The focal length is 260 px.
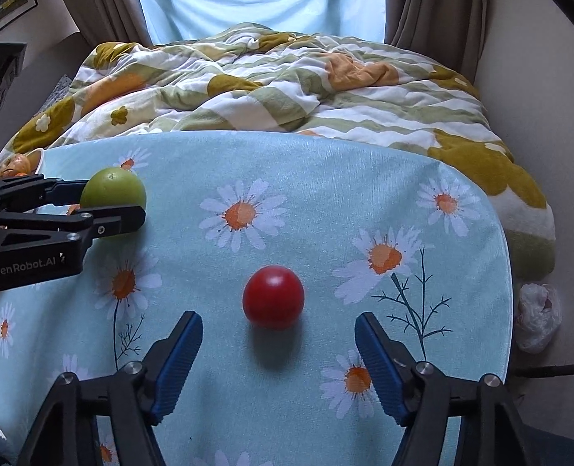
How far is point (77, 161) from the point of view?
242 millimetres

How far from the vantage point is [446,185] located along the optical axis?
0.18 meters

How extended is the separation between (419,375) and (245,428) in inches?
3.72

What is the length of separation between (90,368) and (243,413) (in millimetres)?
114

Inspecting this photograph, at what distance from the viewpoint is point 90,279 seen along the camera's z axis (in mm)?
154

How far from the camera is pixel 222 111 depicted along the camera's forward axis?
42.4cm

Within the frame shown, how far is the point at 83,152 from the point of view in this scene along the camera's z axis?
9.88 inches

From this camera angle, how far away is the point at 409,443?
0.04 m

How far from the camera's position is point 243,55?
78.7 centimetres

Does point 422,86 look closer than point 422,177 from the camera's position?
No

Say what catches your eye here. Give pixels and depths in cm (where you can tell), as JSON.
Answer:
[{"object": "white plastic bag", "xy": [538, 316]}, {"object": "small red fruit", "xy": [273, 297], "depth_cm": 11.7}]

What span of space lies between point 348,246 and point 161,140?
0.691ft

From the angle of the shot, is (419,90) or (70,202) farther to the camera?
(419,90)

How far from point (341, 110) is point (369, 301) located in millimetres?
531

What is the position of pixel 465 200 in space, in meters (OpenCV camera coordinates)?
(0.137, -0.027, 0.161)

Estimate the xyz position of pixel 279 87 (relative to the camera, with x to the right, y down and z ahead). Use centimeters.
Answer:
(-1.4, -31.9, 49.3)

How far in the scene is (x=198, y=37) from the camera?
3.560ft

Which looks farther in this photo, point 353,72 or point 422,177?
point 353,72
